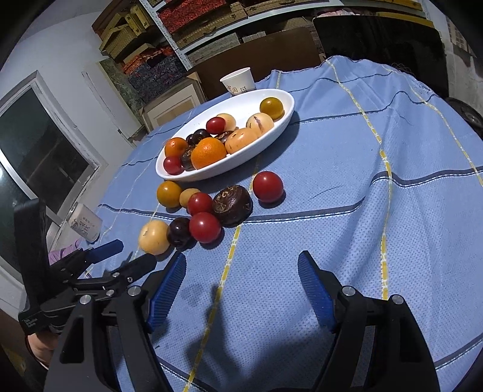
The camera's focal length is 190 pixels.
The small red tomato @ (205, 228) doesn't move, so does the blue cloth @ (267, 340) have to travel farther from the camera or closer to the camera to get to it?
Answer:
Farther
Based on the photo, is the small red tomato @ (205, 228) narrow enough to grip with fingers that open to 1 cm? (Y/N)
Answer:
N
